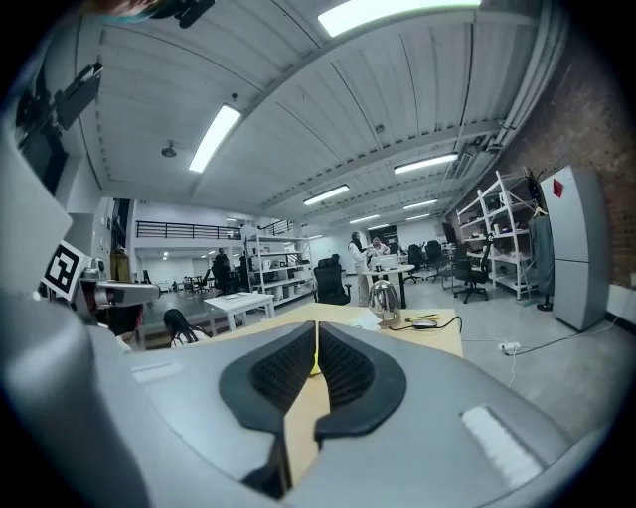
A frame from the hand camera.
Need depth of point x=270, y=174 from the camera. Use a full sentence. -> Measured from the camera, point x=270, y=174 is 270.1 cm away.
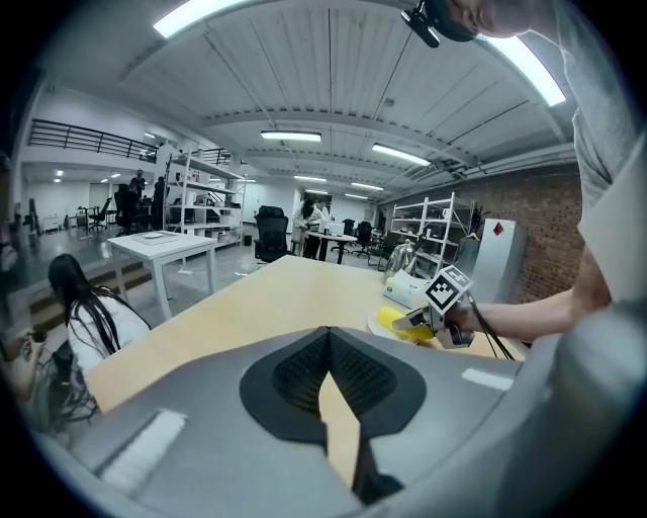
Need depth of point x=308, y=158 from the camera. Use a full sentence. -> Measured from the camera, point x=308, y=158 is 389.1 cm away.
